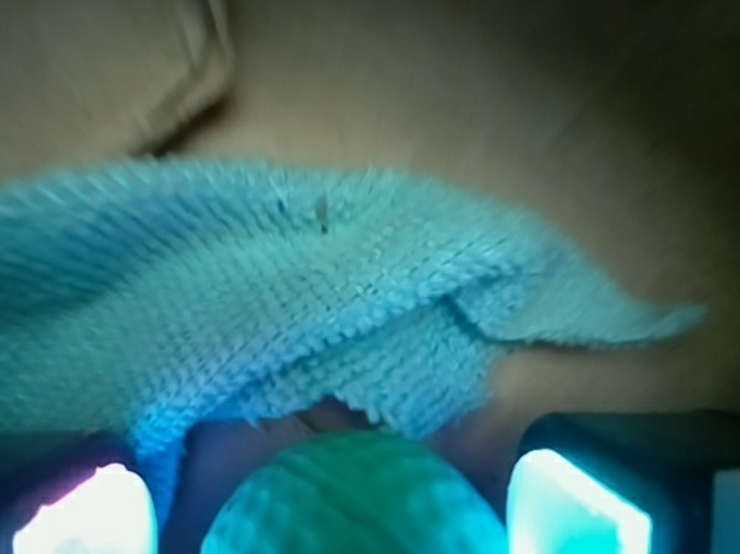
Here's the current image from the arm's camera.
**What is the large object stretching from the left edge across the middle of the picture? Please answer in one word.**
Cloth

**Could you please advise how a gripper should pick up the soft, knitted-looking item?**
Pinch a raised fold gently and lift slowly.

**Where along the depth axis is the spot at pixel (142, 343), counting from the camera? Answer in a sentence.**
I'd estimate 6.7 centimetres.

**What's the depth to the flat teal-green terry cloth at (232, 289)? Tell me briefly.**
6.8 centimetres from the camera.

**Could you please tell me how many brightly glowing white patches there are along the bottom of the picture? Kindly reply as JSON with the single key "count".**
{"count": 2}

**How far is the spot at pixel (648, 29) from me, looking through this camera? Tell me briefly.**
About 7.8 centimetres from the camera.

